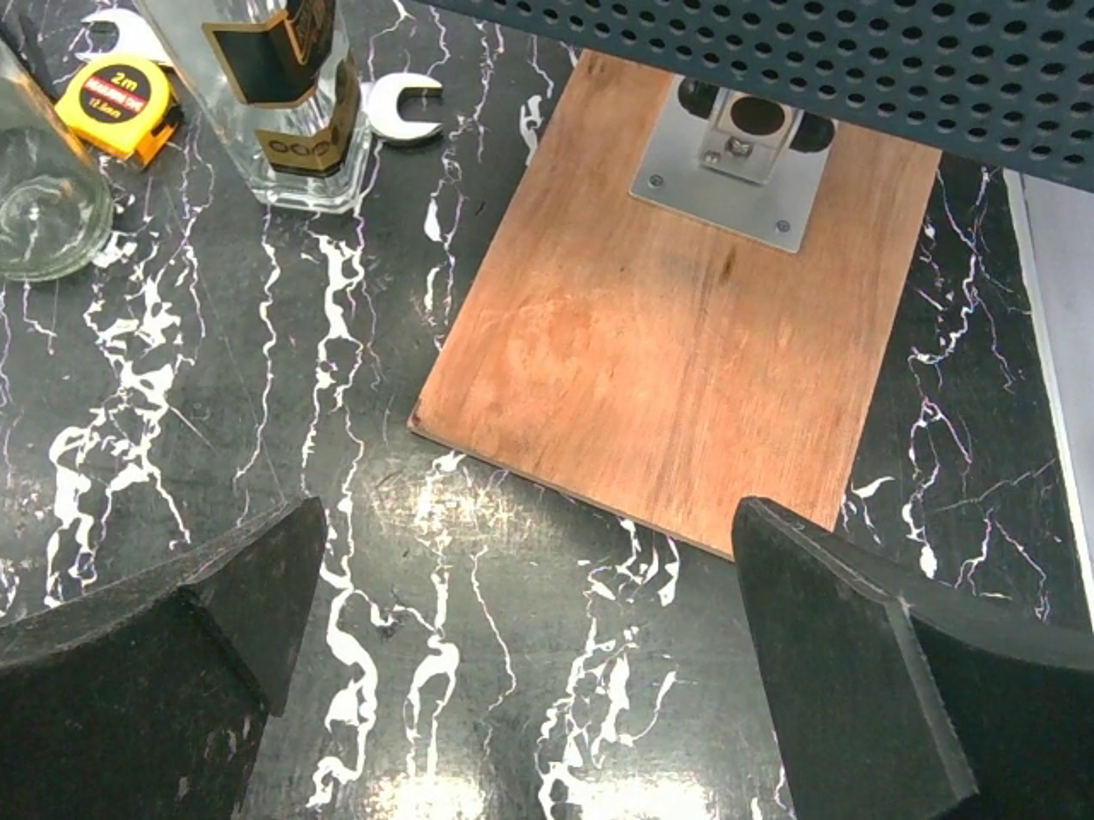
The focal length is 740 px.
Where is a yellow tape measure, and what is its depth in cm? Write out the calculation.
Pixel: (120, 111)
Opposite edges: (77, 75), (170, 135)
Span in pixels = √((170 − 77)² + (135 − 75)²) = 111 px
Actual span ≈ 5.9 cm
Distance from the camera = focal length × actual span / span in pixels = 740 × 5.9 / 111 = 39.3 cm
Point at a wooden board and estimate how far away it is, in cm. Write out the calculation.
Pixel: (653, 376)
Opposite edges: (490, 252), (877, 366)
Span in pixels = √((877 − 490)² + (366 − 252)²) = 403 px
Actual span ≈ 21.7 cm
Distance from the camera = focal length × actual span / span in pixels = 740 × 21.7 / 403 = 39.8 cm
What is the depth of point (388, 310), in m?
0.408
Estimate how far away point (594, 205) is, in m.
0.415
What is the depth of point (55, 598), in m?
0.362
